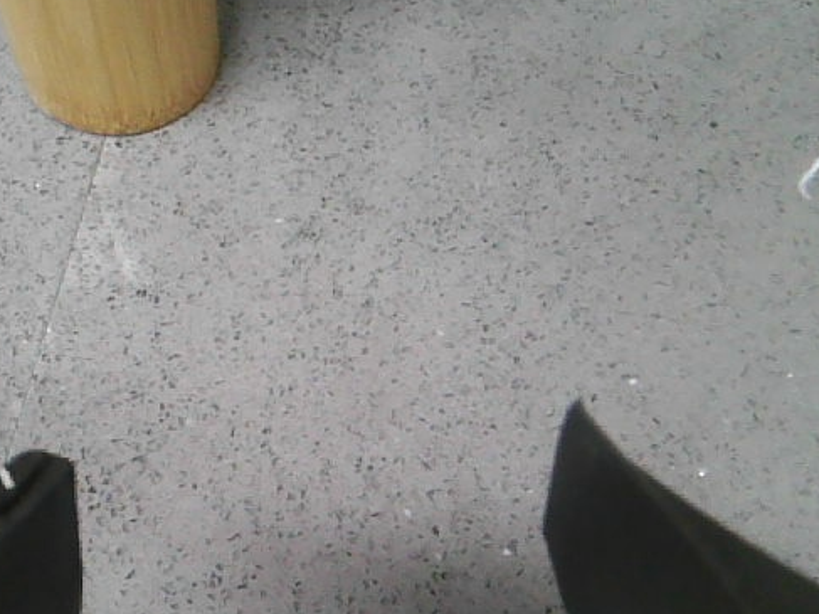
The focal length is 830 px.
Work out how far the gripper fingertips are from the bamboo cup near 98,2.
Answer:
20.2 cm.
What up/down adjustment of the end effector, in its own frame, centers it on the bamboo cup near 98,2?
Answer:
6.0 cm up.
